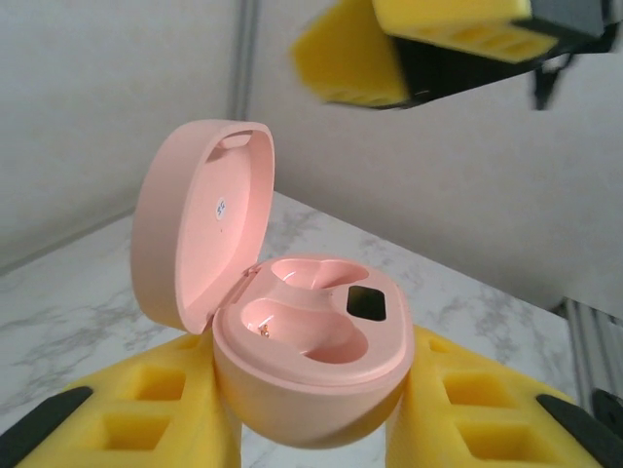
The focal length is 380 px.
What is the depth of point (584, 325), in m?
0.624
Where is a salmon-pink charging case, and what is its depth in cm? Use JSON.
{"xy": [312, 331], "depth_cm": 7.5}
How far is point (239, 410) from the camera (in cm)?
6.5
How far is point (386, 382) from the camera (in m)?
0.061
